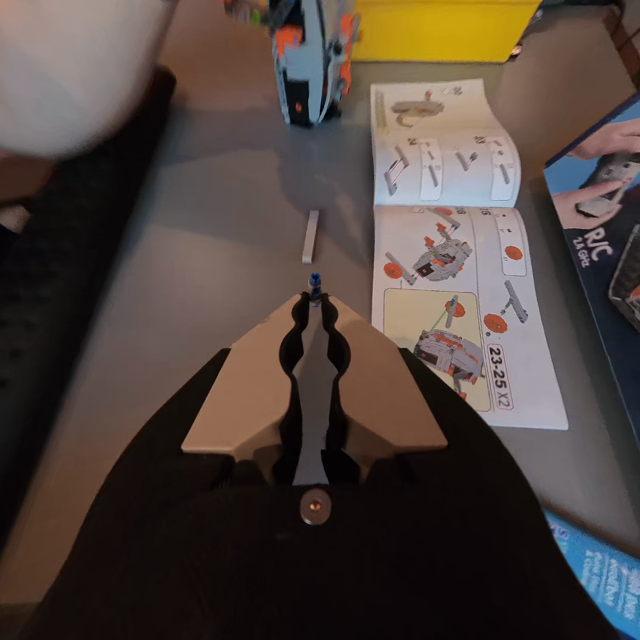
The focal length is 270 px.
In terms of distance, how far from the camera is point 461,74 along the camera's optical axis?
0.31 meters

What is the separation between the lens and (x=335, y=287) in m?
0.23

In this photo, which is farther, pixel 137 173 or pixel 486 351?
pixel 137 173

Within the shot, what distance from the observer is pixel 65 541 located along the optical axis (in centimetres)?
17.2

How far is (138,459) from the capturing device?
0.06m

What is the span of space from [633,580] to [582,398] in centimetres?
9.5

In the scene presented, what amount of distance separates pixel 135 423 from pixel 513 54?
0.54 meters

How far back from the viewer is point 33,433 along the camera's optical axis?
18.7 cm

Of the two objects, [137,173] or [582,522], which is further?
[137,173]

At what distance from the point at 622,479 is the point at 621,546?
0.04m

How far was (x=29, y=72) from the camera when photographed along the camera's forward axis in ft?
0.63

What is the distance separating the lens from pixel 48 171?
0.27 meters

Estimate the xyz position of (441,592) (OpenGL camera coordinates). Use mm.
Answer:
(18, -41, -41)

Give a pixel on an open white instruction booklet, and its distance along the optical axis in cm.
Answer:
[450,249], 22.1 cm

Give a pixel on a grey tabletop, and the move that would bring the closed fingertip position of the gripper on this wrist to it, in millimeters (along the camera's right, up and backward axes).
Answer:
(214, 214), offset (-100, 89, -107)

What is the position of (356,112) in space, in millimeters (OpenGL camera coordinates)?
(41, 232, -300)

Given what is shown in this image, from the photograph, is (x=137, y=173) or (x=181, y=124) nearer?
(x=137, y=173)

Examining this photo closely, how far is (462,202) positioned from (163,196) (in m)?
0.29

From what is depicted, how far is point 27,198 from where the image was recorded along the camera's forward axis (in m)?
0.39

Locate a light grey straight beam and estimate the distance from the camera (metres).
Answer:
[310, 237], 0.236 metres
